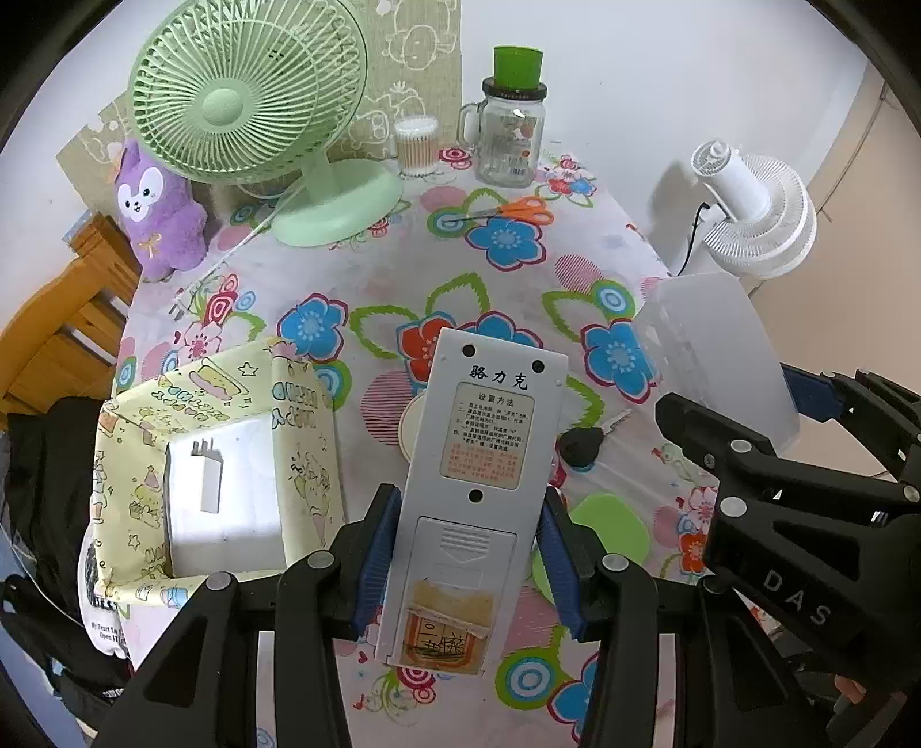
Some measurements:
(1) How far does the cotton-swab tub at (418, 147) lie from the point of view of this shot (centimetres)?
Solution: 36.0 centimetres.
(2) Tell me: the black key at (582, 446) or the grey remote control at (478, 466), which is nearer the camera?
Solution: The grey remote control, by the look of it.
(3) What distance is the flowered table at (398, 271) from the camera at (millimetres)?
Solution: 335 millimetres from the camera.
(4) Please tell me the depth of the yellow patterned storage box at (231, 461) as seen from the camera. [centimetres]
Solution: Close to 25.4 centimetres.
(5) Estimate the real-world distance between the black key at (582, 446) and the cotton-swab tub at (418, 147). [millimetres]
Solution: I'd say 399 millimetres.
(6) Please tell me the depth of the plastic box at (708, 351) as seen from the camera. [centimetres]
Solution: Maybe 10.6 centimetres.
